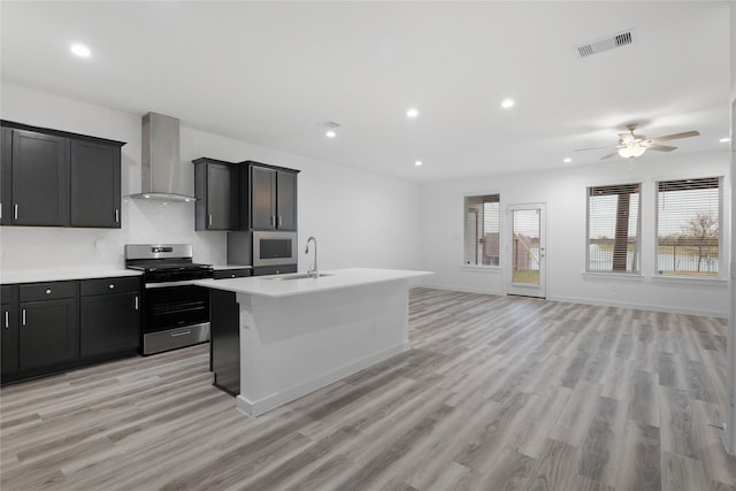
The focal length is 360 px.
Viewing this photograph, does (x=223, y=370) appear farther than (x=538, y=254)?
No

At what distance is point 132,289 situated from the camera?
12.9 ft

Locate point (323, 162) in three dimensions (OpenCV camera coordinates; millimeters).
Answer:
(-872, -1632, 7062)

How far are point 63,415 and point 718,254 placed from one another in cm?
913

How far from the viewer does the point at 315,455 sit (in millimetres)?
2145

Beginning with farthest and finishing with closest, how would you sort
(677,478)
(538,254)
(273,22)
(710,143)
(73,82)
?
(538,254) → (710,143) → (73,82) → (273,22) → (677,478)

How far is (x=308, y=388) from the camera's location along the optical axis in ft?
9.91

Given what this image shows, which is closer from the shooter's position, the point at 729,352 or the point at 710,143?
the point at 729,352

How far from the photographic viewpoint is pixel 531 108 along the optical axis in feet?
13.8

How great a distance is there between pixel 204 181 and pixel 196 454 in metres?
3.62

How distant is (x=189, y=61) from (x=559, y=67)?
129 inches

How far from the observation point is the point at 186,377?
3350mm

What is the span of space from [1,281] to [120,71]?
2.17 meters

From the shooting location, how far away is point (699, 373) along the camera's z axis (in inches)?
138

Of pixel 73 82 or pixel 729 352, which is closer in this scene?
pixel 729 352

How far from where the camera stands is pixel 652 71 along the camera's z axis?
3.29 metres

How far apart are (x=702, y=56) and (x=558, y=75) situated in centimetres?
109

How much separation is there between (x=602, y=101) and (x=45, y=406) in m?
5.96

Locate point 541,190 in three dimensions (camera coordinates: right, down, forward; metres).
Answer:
(3.82, -1.22, 7.91)

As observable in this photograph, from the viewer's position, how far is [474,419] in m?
2.59

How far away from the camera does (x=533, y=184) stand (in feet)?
26.3

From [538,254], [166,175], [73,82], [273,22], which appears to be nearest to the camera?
[273,22]

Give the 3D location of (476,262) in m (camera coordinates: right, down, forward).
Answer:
(2.72, 0.43, 8.98)
